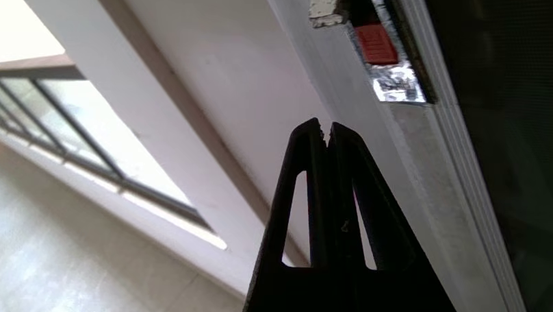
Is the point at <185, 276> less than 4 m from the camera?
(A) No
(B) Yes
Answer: (B) Yes
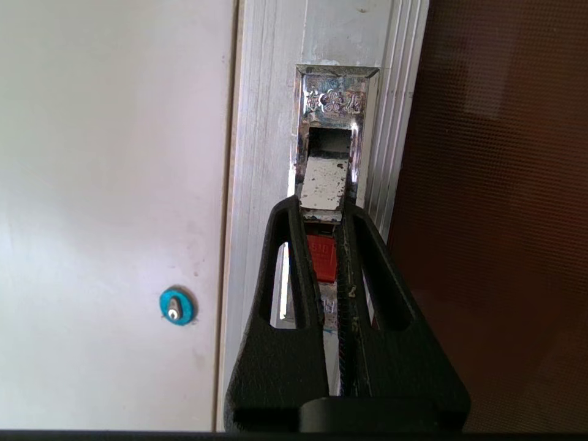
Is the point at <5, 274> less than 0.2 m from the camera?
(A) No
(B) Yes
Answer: (A) No
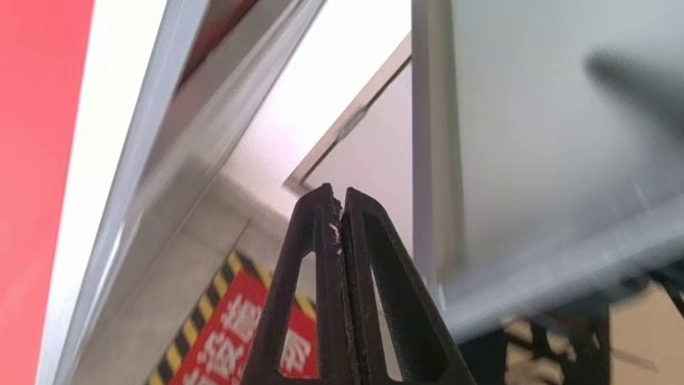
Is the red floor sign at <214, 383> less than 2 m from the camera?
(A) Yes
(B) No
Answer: (A) Yes
